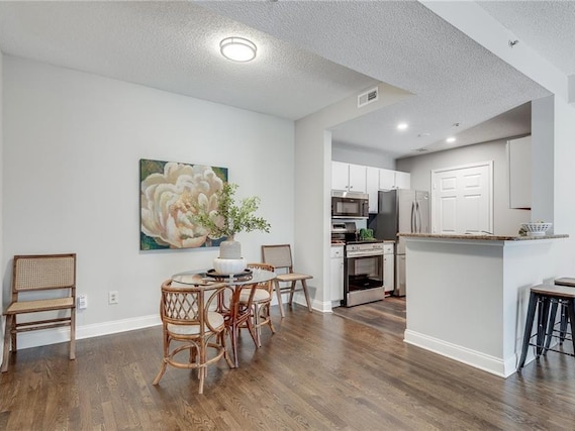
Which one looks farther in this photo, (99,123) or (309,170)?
(309,170)

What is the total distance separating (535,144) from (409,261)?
1.68 meters

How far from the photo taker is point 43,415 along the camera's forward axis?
6.79ft

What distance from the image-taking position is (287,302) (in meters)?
4.80

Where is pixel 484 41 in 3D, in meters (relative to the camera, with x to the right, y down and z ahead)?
(1.46, -1.28, 2.37)

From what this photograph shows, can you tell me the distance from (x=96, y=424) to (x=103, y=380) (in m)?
0.60

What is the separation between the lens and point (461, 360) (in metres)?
2.73

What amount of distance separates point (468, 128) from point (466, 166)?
4.21 ft

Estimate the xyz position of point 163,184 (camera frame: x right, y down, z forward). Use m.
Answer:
(-1.43, -0.36, 3.80)

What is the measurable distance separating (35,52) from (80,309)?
2475 mm

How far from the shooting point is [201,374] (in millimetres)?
2348

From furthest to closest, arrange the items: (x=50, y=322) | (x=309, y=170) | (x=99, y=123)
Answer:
(x=309, y=170) → (x=99, y=123) → (x=50, y=322)

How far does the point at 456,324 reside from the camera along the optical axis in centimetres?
281

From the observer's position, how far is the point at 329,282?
4.48m

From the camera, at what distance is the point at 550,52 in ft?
9.60

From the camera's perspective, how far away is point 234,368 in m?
2.67

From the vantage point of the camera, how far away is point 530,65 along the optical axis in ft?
9.24

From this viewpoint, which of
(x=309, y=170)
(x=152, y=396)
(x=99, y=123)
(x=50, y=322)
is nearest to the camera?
(x=152, y=396)

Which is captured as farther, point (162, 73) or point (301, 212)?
point (301, 212)

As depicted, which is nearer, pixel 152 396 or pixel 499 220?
pixel 152 396

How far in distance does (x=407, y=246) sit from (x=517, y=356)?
1.26 meters

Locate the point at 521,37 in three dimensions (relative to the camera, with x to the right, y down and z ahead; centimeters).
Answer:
(200, -152, 272)

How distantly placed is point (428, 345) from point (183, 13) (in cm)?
347
